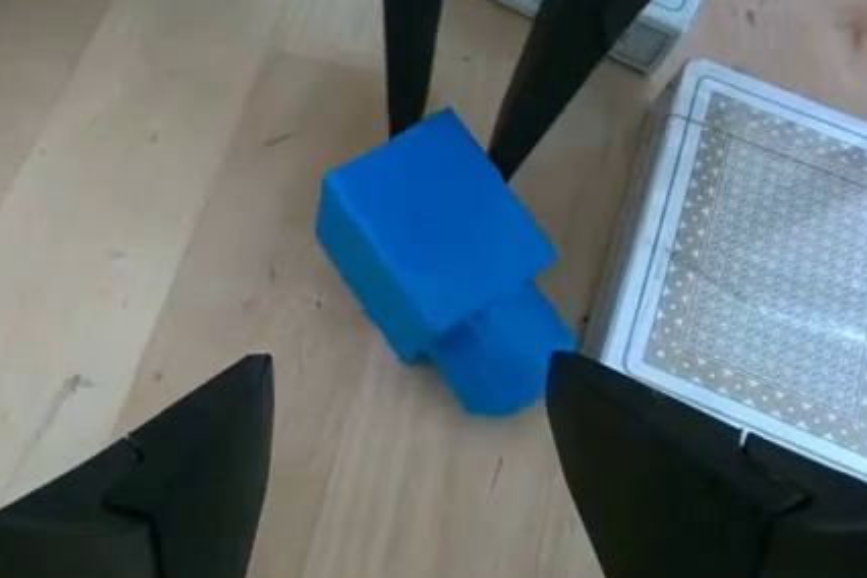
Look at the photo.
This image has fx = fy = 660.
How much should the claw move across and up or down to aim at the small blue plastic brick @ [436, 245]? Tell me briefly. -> 0.7 centimeters right and 1.5 centimeters up.
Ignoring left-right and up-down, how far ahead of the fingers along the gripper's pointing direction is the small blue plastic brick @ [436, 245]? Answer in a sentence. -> That'd be 2.2 centimeters.
